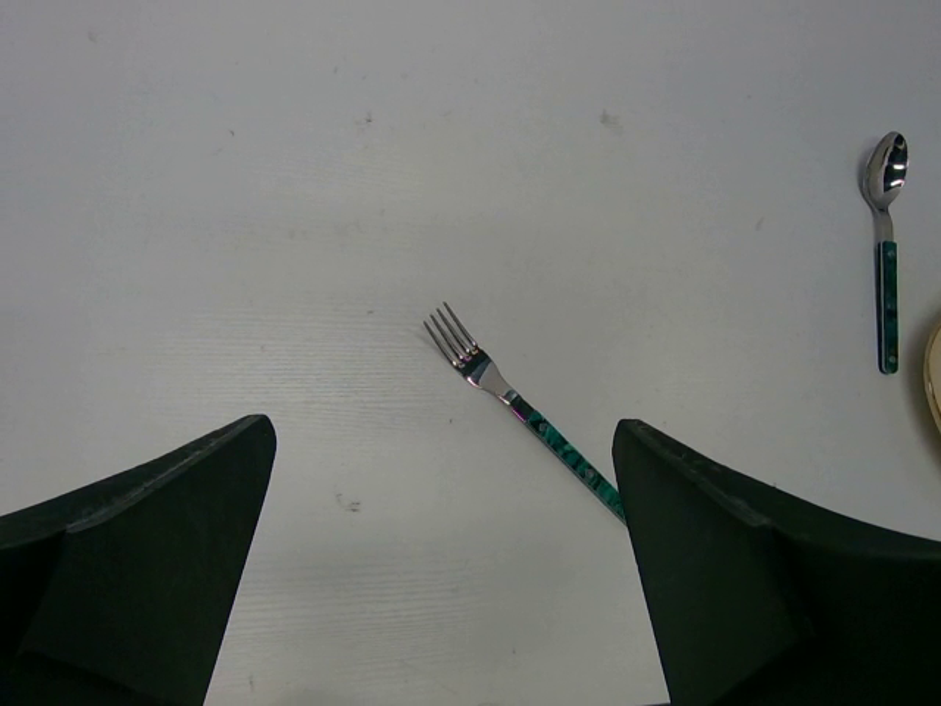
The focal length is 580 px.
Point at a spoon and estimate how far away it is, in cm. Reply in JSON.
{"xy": [884, 180], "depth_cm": 48.9}
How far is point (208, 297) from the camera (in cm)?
37.4
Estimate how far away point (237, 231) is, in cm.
38.4
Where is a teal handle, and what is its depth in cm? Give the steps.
Location: (887, 250)
Endpoints: (886, 241), (889, 372)
Span in pixels = √((889 - 886)² + (372 - 241)²) = 131 px
Physical span ≈ 11.4 cm
Depth = focal length · physical span / span in pixels = 580 · 11.4 / 131 = 50.5 cm
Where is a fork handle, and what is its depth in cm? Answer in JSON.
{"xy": [527, 415], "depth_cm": 39.9}
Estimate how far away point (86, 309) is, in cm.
35.7
